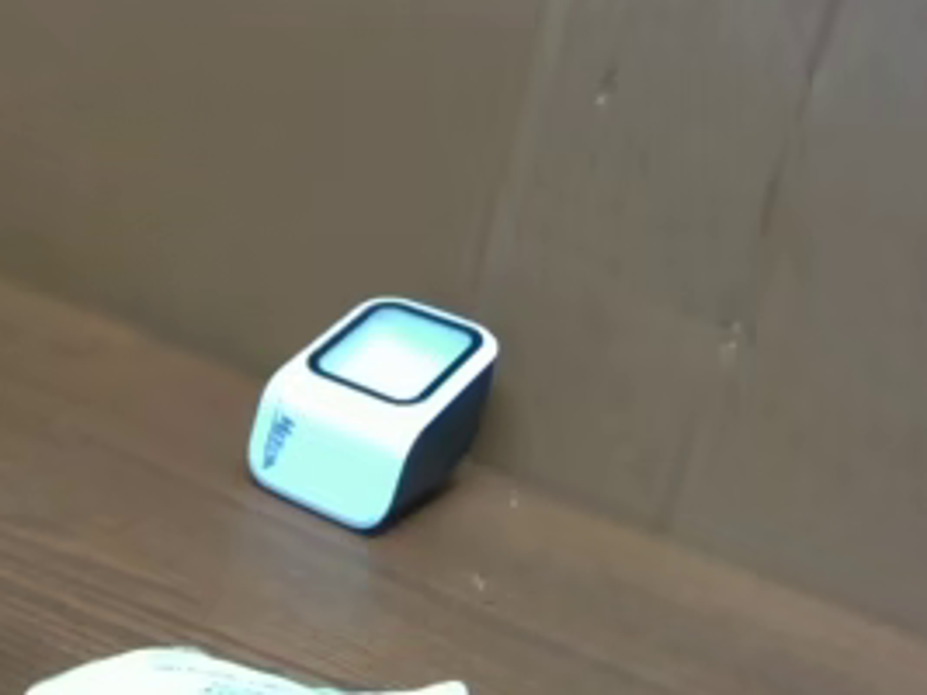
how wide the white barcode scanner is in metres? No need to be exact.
0.11
